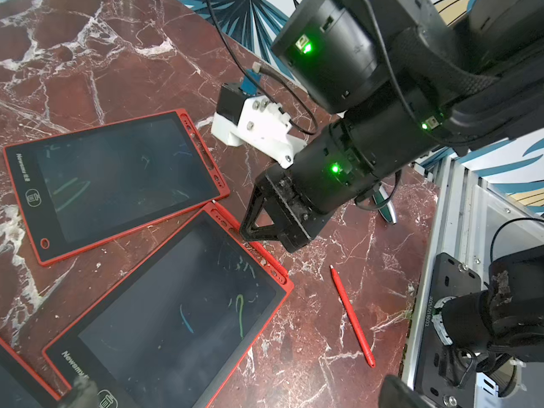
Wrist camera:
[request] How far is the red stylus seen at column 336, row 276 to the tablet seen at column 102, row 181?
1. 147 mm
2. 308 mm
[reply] 2. 308 mm
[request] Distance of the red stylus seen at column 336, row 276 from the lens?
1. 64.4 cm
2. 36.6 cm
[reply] 2. 36.6 cm
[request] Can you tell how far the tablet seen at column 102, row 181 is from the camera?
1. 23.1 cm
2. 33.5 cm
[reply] 2. 33.5 cm
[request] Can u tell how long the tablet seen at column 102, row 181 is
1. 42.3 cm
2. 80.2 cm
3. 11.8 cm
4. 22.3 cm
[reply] 4. 22.3 cm
